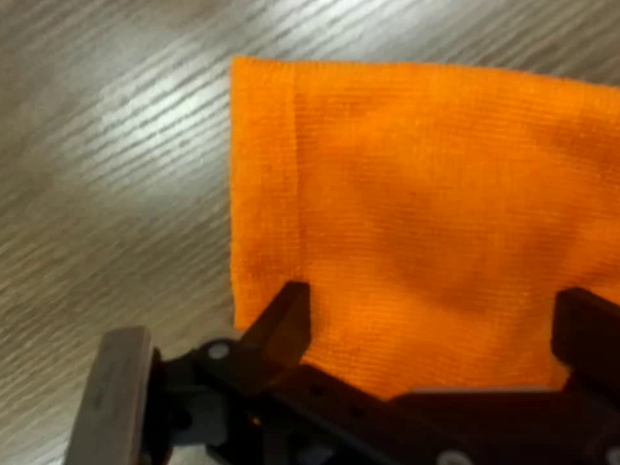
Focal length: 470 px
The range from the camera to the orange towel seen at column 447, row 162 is 14 centimeters.
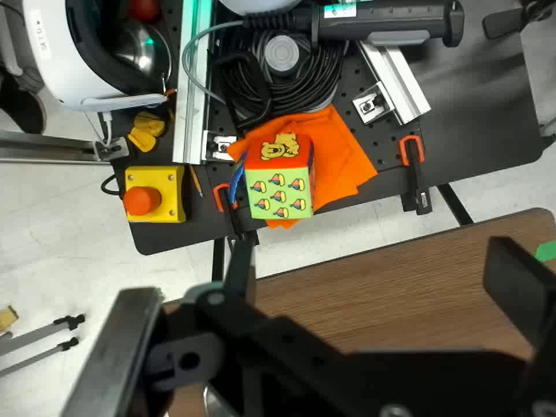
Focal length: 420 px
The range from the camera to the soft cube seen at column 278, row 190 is 51 centimeters.
